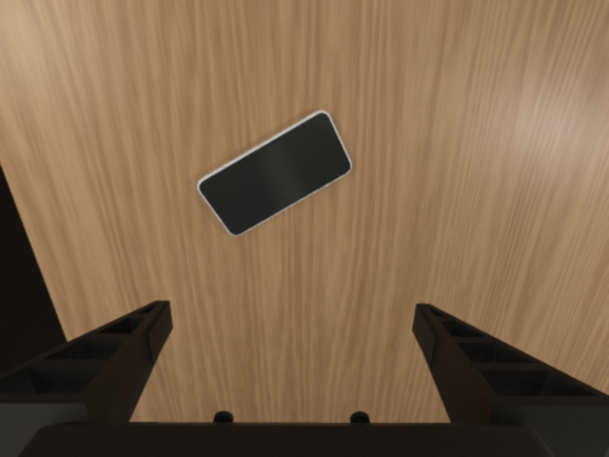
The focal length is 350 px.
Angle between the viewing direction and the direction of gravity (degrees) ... 28
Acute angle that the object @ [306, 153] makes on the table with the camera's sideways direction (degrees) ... 28
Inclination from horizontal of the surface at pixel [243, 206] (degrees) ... 0
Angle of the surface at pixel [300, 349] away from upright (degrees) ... 90
